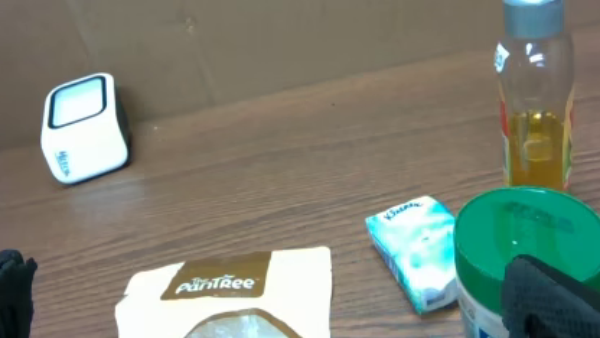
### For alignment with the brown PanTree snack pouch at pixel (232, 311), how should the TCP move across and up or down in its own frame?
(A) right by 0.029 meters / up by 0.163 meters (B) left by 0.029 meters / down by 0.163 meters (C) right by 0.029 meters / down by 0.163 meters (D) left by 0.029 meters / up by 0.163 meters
(B) left by 0.029 meters / down by 0.163 meters

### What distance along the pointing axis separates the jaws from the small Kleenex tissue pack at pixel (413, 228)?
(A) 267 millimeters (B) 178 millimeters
(B) 178 millimeters

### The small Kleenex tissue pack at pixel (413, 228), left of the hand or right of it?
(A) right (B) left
(A) right

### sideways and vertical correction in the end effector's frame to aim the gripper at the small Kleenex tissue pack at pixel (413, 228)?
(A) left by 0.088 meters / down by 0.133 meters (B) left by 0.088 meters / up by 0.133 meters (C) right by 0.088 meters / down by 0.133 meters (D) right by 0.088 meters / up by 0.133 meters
(C) right by 0.088 meters / down by 0.133 meters

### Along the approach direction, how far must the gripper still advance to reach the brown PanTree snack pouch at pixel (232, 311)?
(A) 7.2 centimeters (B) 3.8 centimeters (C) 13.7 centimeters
(C) 13.7 centimeters

